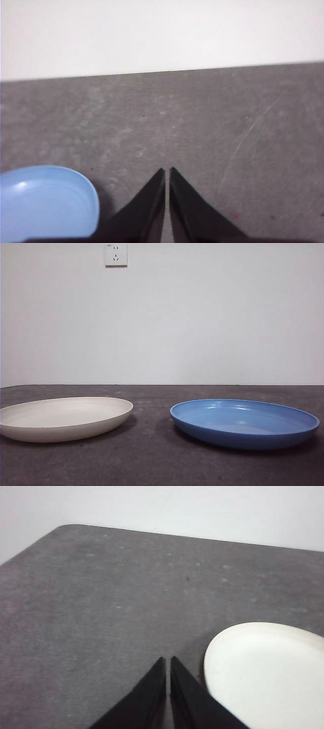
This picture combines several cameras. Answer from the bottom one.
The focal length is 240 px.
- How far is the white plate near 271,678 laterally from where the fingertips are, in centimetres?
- 12.1 centimetres right
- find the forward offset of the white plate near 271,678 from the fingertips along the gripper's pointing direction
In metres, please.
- 0.135 metres
